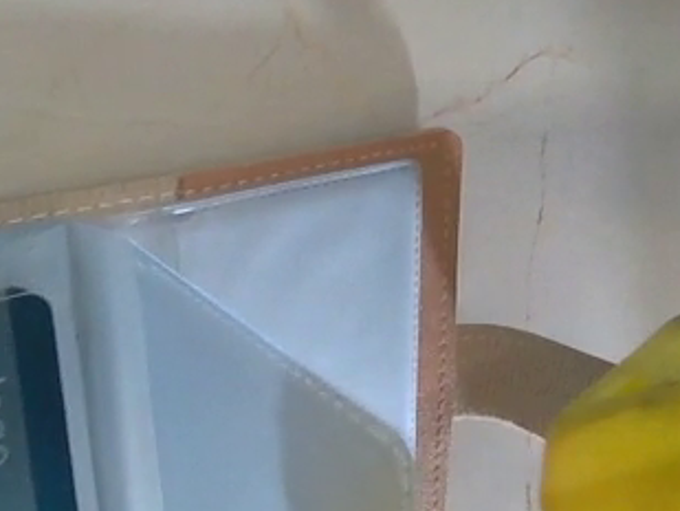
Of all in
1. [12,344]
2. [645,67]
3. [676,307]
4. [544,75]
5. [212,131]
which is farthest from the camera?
[676,307]

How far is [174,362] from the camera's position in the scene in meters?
0.122

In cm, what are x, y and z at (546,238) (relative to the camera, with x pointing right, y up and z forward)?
(4.6, 0.4, 19.3)

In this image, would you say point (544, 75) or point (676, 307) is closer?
point (544, 75)

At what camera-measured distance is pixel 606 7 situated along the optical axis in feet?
0.617

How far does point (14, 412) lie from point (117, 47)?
0.049 metres

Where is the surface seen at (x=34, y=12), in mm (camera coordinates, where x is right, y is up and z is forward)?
(-37, 29, 105)

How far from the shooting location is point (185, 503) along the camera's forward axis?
0.420ft

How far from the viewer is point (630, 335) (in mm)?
233

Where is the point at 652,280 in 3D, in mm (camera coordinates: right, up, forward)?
(84, -7, 234)

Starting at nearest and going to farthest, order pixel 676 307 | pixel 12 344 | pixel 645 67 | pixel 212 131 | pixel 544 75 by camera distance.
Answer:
1. pixel 12 344
2. pixel 212 131
3. pixel 544 75
4. pixel 645 67
5. pixel 676 307

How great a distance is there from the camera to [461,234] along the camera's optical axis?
172mm

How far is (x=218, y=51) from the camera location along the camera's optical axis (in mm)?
124

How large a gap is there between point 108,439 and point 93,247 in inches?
1.08

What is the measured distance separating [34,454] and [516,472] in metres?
0.131

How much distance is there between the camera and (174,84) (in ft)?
0.396

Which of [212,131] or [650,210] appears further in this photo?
[650,210]

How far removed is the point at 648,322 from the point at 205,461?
153 mm

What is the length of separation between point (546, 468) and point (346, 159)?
0.057 m

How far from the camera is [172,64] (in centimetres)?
12.0

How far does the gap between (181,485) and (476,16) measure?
98 mm

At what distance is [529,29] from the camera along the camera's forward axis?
0.564ft
